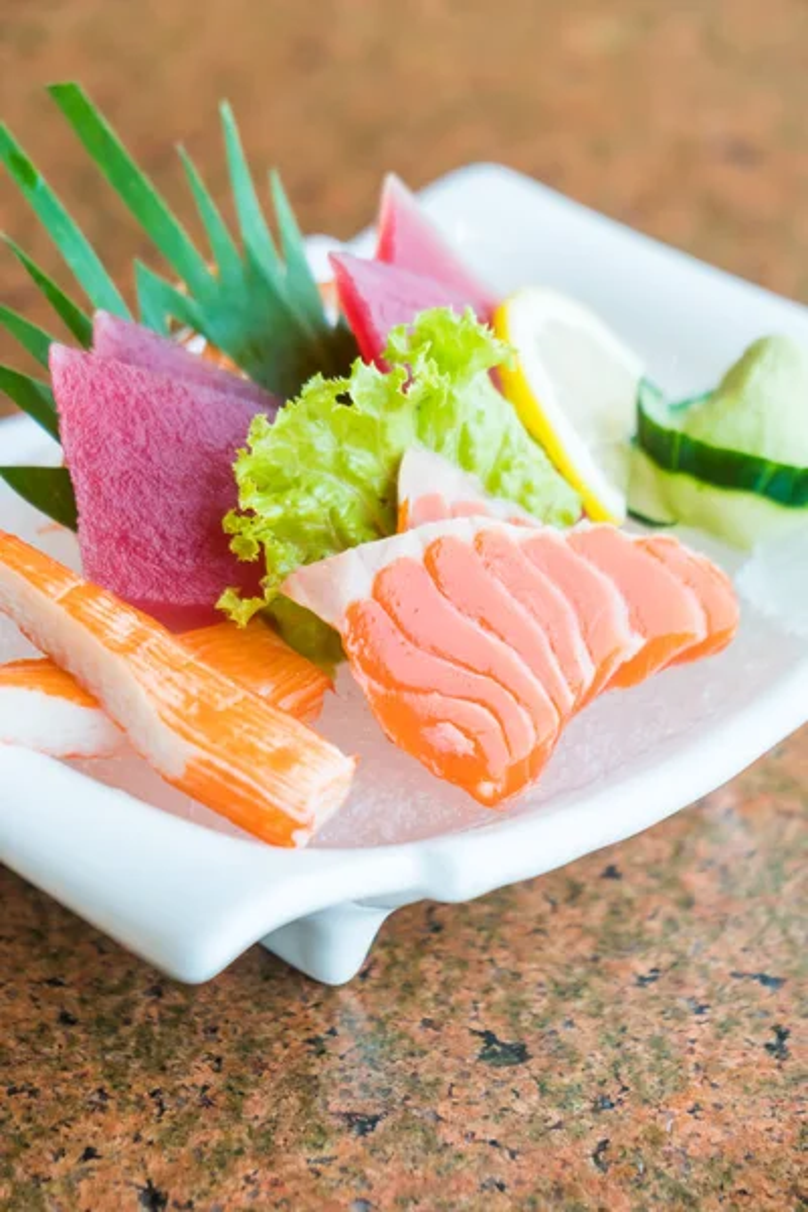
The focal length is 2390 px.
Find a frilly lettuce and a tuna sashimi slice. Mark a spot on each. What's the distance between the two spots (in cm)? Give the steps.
Frilly lettuce: at (366, 447), depth ≈ 43.2 cm
Tuna sashimi slice: at (152, 483), depth ≈ 43.2 cm
Offset in the image plane ≈ 3.9 cm
Depth offset = 43.2 - 43.2 = 0.0 cm
Straight-line distance = sqrt(offset in the image plane^2 + depth offset^2) = sqrt(3.9^2 + 0.0^2) = 3.9 cm
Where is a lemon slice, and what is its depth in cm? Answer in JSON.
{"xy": [572, 392], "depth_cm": 49.1}
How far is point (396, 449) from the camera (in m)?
0.434
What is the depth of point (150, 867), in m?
0.367
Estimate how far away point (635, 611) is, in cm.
41.8
